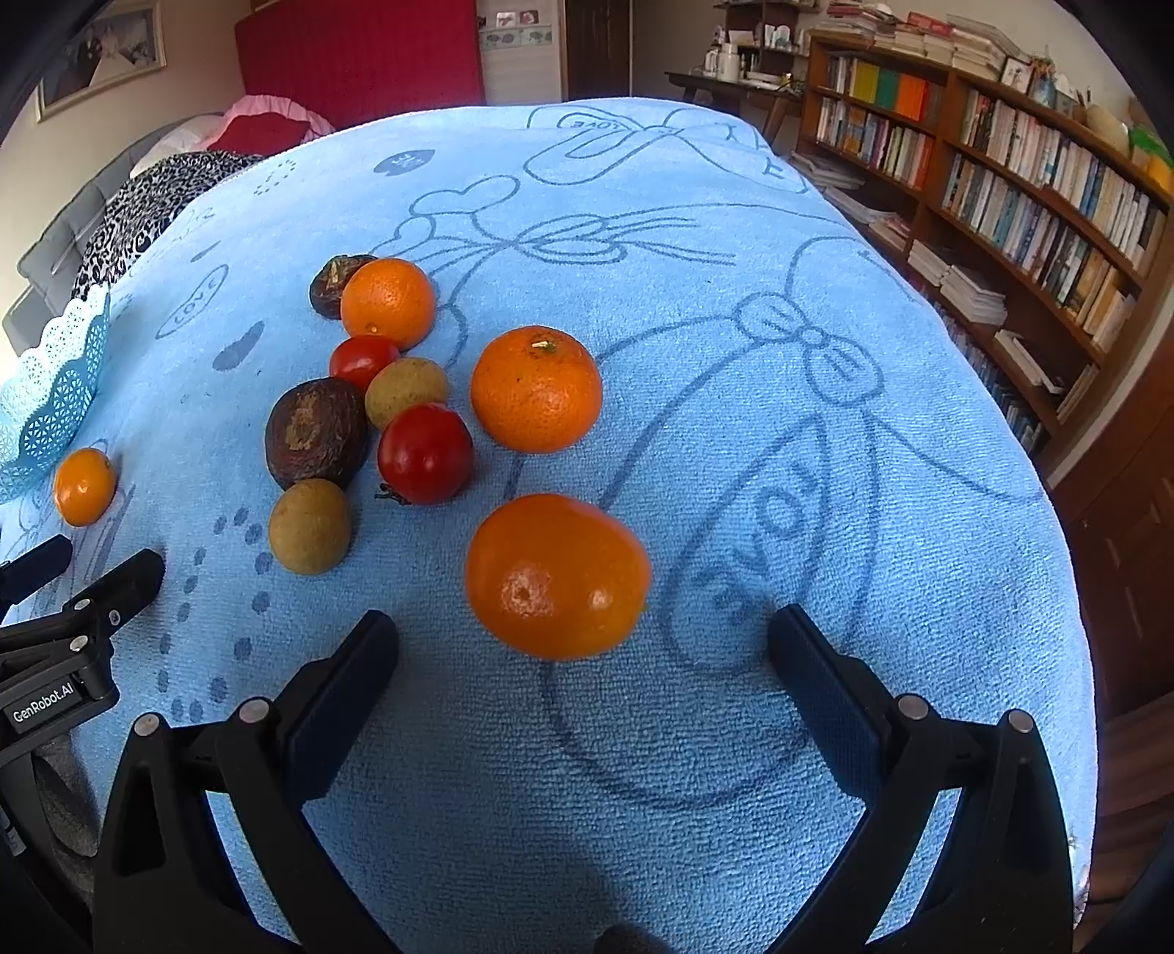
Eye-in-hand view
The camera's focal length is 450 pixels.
Prompt: With 12 o'clock as straight ahead, which is closer to the direction of the dark wrinkled fruit at pixel (315,432) for a viewer in front of the camera looking back at it: 9 o'clock or 3 o'clock? Return JSON.
Response: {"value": "3 o'clock"}

Prompt: Tapping the dark wrinkled fruit at pixel (315,432) on its right side as the camera sees it: will that move the dark wrinkled fruit at pixel (315,432) away from the orange at pixel (556,577)? Return JSON.
Response: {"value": "yes"}

Prompt: If a portrait-mode effect kept the foreground crisp and blurred the background, which of the orange at pixel (556,577) or the mandarin at pixel (389,299) would end up blurrier? Return JSON.
Response: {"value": "the mandarin"}

Prompt: If two balls were rolled at equal speed straight from the camera, one to the orange at pixel (556,577) and one to the mandarin at pixel (389,299), which object would be hit later, the orange at pixel (556,577) or the mandarin at pixel (389,299)? Return JSON.
Response: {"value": "the mandarin"}

